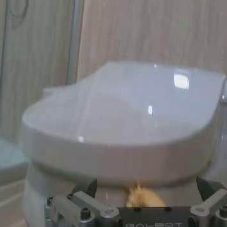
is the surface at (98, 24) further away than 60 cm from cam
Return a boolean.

true

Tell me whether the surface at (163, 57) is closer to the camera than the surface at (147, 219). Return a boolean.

false

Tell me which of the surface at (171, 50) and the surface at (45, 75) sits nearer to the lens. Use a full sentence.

Looking at the surface at (171, 50) and the surface at (45, 75), the camera sits closer to the surface at (171, 50).

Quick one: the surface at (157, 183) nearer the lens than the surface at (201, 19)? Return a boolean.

true

